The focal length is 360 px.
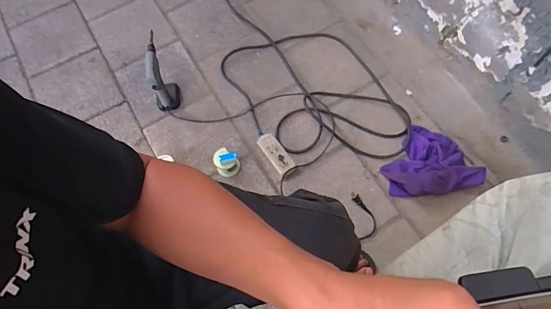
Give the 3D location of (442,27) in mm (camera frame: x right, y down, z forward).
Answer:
(472, -361, 1031)

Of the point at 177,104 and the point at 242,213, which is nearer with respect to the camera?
the point at 242,213

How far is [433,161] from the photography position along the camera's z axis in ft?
3.19

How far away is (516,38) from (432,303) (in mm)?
857

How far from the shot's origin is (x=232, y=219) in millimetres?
322

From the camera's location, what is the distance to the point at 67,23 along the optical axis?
4.174 feet

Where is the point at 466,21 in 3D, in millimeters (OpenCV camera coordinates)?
(501, -349, 956)

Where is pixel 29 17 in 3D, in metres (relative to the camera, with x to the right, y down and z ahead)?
(-0.856, -0.479, 1.268)

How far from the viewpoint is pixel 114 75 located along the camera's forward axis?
116.5 cm

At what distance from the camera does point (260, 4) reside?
1280 mm

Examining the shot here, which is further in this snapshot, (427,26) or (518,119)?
(427,26)

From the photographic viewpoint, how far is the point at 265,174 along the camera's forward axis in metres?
1.02

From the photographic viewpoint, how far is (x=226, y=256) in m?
0.30

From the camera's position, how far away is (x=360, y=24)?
120.6 centimetres

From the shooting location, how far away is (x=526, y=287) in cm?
37.2

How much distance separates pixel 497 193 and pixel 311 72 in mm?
720

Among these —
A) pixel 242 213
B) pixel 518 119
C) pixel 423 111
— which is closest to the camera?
pixel 242 213

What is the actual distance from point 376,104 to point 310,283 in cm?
91.6

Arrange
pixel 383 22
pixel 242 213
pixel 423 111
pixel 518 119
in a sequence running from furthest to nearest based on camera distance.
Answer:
pixel 383 22 > pixel 423 111 > pixel 518 119 > pixel 242 213

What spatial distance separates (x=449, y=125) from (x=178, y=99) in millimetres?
826

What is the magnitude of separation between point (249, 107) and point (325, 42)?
1.128ft

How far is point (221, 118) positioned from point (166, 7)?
51.4 cm

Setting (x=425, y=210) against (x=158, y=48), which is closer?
(x=425, y=210)
